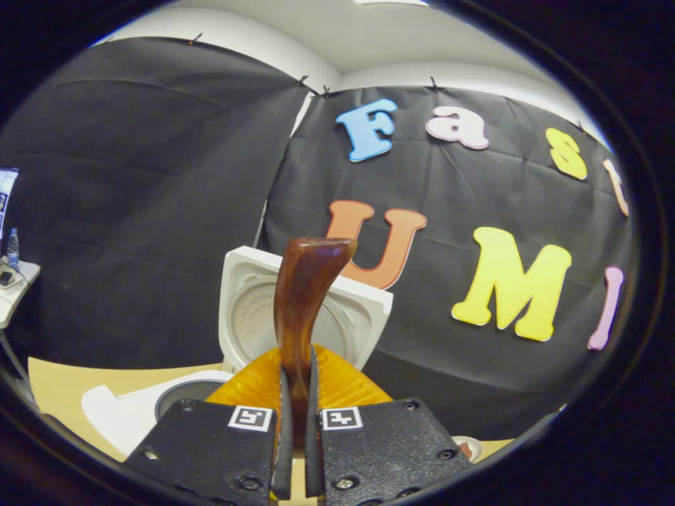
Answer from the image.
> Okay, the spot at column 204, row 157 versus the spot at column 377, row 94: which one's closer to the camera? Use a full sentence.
Between the spot at column 204, row 157 and the spot at column 377, row 94, the lens is nearest to the spot at column 204, row 157.
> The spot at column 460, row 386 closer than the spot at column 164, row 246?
Yes
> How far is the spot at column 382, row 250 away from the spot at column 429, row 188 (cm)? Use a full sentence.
The real-world distance between the spot at column 382, row 250 and the spot at column 429, row 188 is approximately 28.2 centimetres.
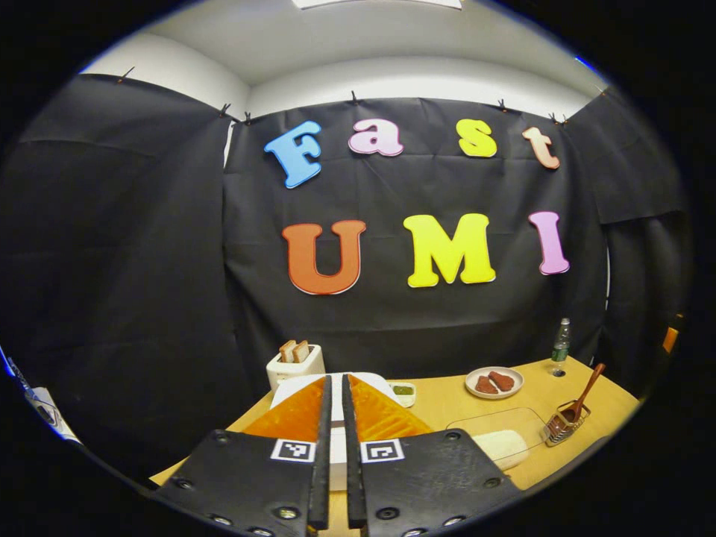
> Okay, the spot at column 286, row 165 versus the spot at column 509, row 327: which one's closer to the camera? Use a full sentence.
Between the spot at column 286, row 165 and the spot at column 509, row 327, the lens is nearest to the spot at column 509, row 327.
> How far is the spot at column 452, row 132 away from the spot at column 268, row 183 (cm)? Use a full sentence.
The real-world distance between the spot at column 452, row 132 and the spot at column 268, row 183 is approximately 79.6 centimetres.
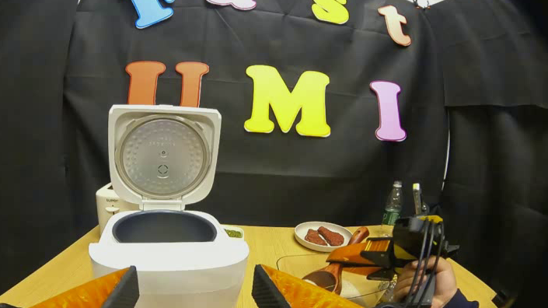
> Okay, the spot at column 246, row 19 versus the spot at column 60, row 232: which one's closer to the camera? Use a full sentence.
Between the spot at column 246, row 19 and the spot at column 60, row 232, the lens is nearest to the spot at column 60, row 232.
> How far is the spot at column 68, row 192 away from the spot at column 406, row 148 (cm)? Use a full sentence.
The real-world distance between the spot at column 68, row 192 and the spot at column 406, row 148 is approximately 136.3 centimetres.
